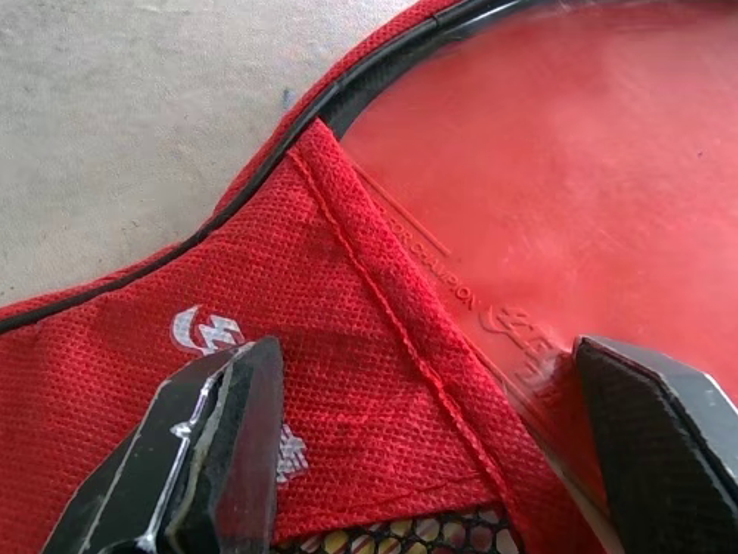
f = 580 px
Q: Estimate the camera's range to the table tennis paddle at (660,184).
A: Around 120 millimetres.
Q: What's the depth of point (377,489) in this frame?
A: 90 millimetres from the camera.
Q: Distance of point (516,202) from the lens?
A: The depth is 117 millimetres.
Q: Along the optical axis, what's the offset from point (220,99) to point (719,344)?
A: Around -37 millimetres, I think.
